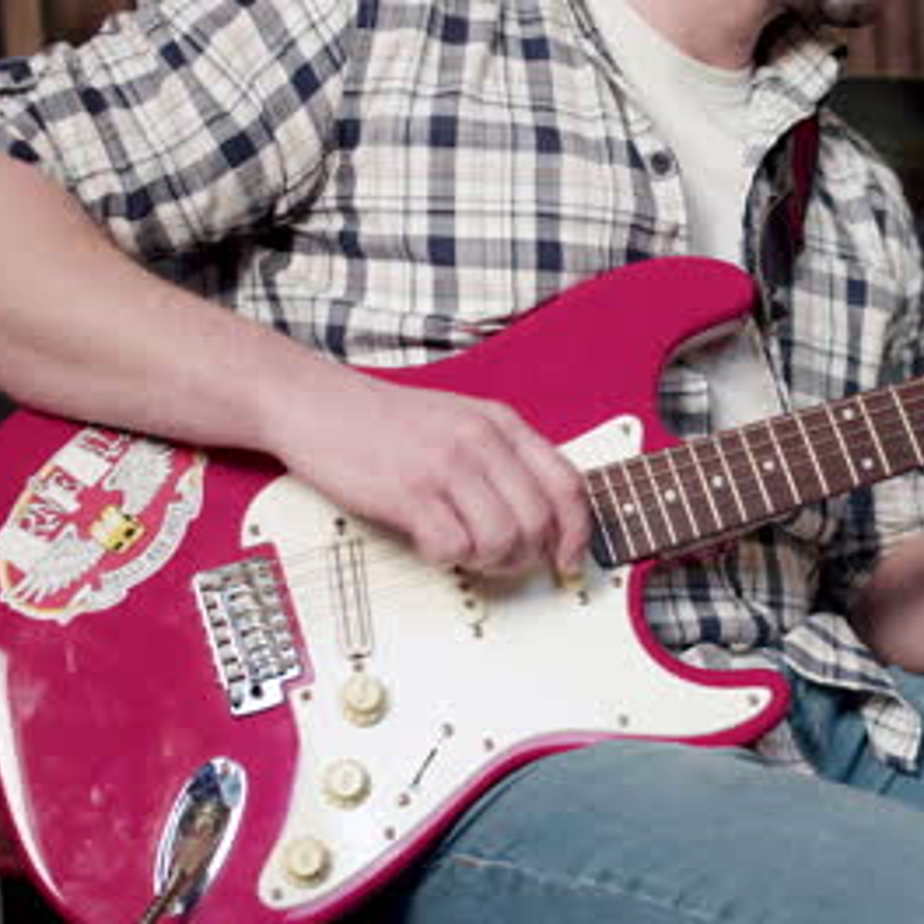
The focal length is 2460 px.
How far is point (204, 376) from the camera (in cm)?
126.2
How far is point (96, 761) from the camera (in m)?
1.217
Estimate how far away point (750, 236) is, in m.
1.482
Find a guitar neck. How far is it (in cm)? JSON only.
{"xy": [904, 425], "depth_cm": 140.0}
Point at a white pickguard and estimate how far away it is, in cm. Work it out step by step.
Position in the image: (453, 677)
Edge pixels: (299, 719), (768, 691)
Apparent span = sqrt((768 - 299)^2 + (719 - 691)^2) = 470 px
Real span ≈ 24.3 cm
Distance = focal length * real span / apparent span = 2460 * 24.3 / 470 = 127.2 cm
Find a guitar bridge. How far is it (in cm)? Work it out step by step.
Position in the image: (250, 635)
Edge pixels: (232, 565), (264, 708)
Apparent span = sqrt((264 - 232)^2 + (708 - 565)^2) = 147 px
Real span ≈ 7.5 cm
Distance = focal length * real span / apparent span = 2460 * 7.5 / 147 = 125.5 cm
